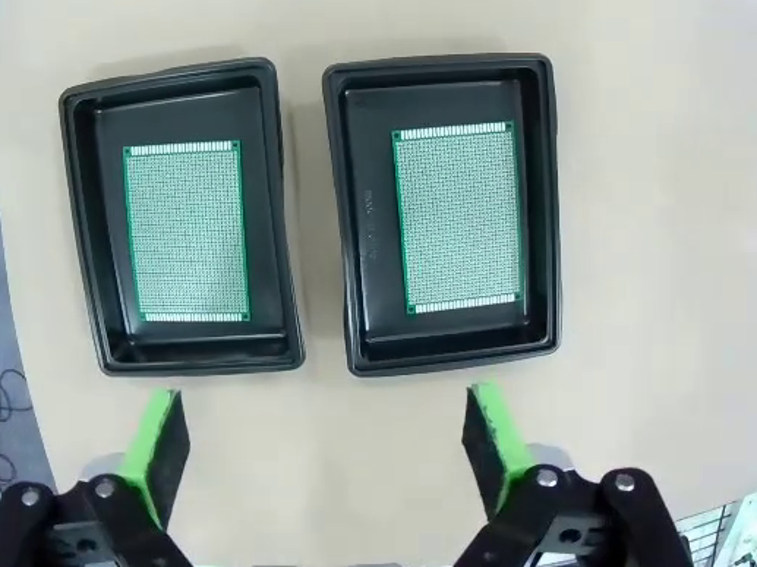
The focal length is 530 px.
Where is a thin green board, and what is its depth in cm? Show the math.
Location: (183, 188)
Endpoints: (181, 144), (191, 321)
Apparent span = √((191 − 181)² + (321 − 144)²) = 177 px
Physical span ≈ 11.8 cm
Distance from the camera = focal length × physical span / apparent span = 530 × 11.8 / 177 = 35.3 cm
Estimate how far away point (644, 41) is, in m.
0.304
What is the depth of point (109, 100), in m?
0.308
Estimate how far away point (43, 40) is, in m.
0.317
